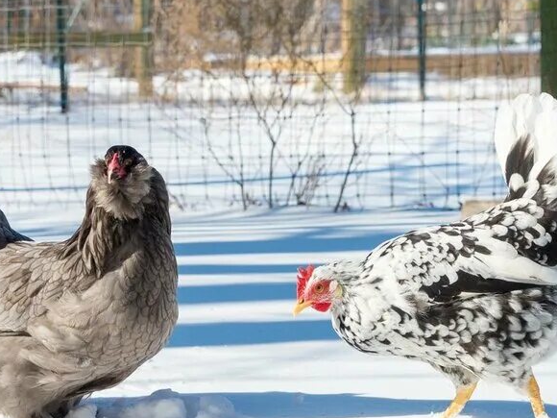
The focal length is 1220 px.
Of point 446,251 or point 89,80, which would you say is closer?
point 446,251

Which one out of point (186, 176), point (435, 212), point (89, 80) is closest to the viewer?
point (435, 212)

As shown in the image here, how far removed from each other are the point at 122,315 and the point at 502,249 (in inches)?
42.2

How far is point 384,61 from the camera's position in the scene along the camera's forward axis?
15.3m

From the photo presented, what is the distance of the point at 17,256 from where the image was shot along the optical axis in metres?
3.70

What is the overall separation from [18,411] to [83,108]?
8416 millimetres

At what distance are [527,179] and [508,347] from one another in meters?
0.59

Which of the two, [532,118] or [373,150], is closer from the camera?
[532,118]

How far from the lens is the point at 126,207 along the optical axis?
3395 mm

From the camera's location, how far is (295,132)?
1034 cm

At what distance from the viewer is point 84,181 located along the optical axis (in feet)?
26.8

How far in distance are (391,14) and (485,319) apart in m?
9.99

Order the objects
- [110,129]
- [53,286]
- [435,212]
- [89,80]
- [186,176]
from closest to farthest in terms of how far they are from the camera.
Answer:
[53,286]
[435,212]
[186,176]
[110,129]
[89,80]

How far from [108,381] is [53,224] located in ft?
10.7

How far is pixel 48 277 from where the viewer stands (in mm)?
3489

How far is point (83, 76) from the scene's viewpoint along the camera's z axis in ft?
46.9

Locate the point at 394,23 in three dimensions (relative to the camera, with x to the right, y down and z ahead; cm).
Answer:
(134, -216, 1436)

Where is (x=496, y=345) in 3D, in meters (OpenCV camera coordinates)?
(0.59, 0.37, 3.36)

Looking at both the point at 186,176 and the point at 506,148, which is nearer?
the point at 506,148

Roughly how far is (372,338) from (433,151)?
6045 millimetres

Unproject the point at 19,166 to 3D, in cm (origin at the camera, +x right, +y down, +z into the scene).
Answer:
(-185, -30, 863)

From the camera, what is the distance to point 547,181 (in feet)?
11.8

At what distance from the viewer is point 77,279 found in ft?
11.2
